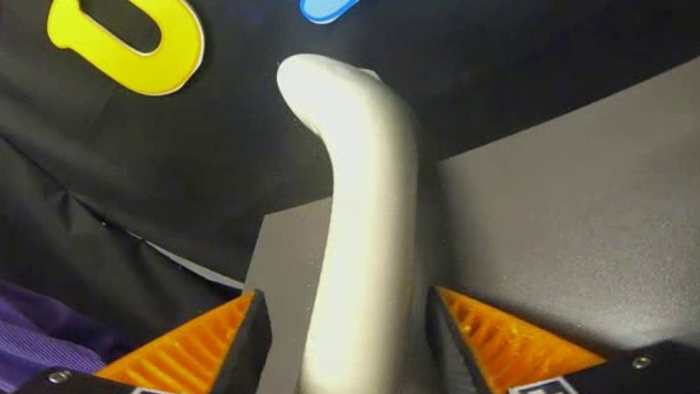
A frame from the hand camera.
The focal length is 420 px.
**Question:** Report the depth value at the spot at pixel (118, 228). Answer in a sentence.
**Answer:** The camera is separated from the spot at pixel (118, 228) by 97.4 centimetres.

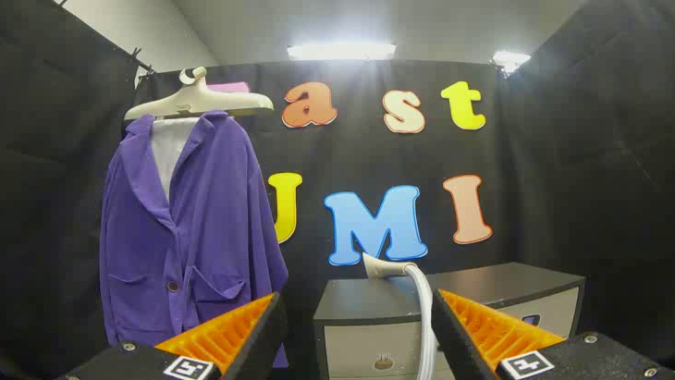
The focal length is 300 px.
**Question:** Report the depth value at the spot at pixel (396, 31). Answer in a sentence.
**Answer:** The camera is separated from the spot at pixel (396, 31) by 261.8 centimetres.

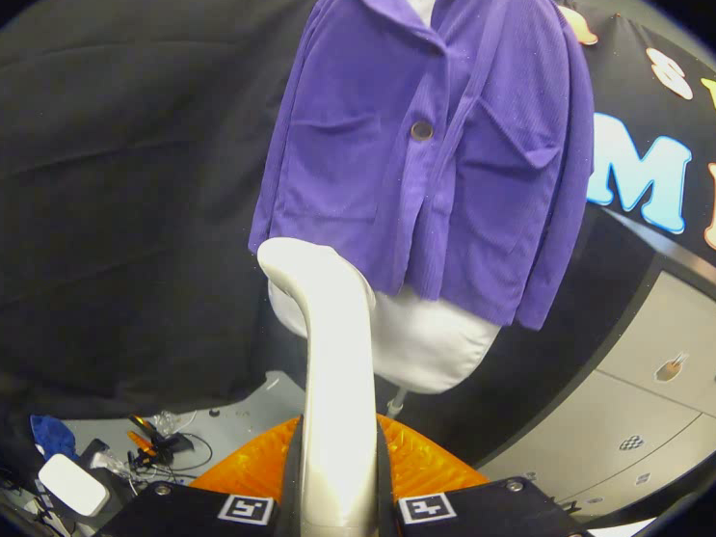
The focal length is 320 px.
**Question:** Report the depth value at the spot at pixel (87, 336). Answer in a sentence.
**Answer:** The camera is separated from the spot at pixel (87, 336) by 72.0 centimetres.

